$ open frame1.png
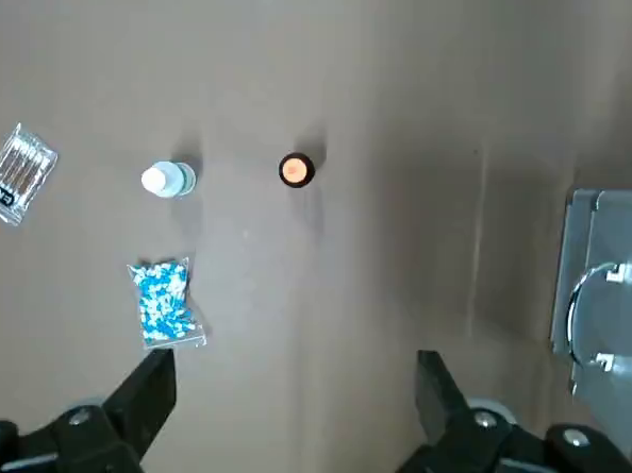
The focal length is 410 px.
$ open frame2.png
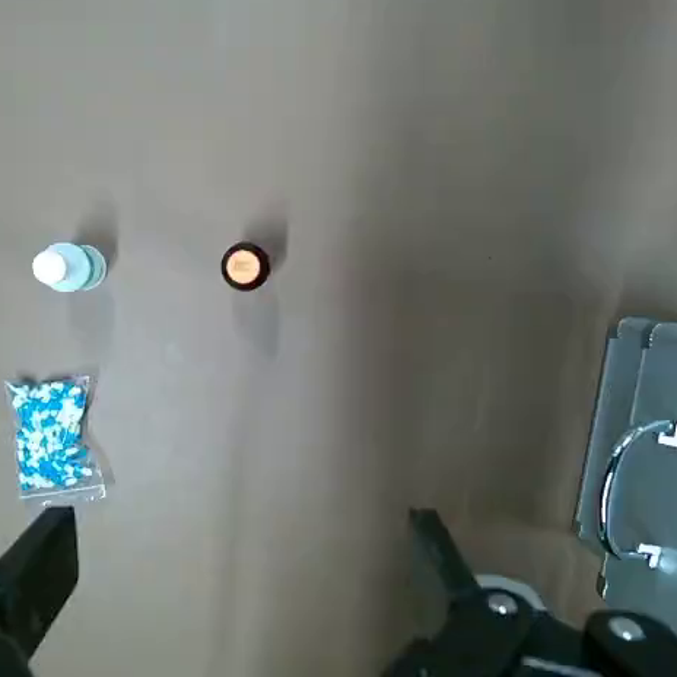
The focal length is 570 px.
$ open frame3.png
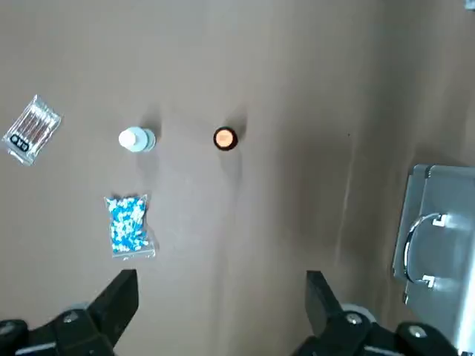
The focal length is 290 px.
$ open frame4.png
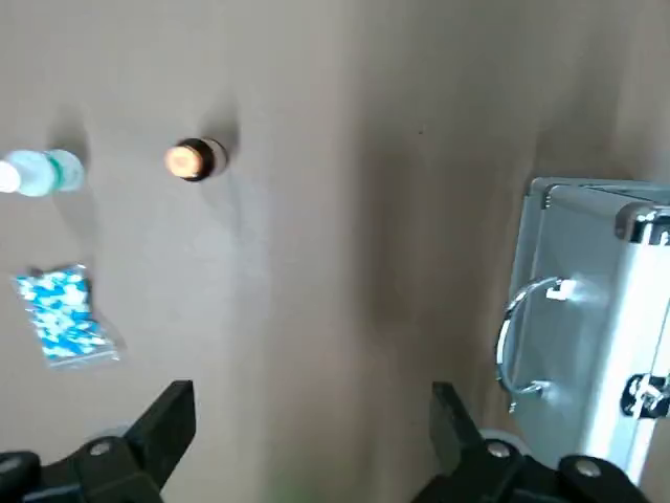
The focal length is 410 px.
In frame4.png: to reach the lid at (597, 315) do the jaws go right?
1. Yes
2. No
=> 1
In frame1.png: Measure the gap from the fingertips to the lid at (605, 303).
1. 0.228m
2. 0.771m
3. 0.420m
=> 3
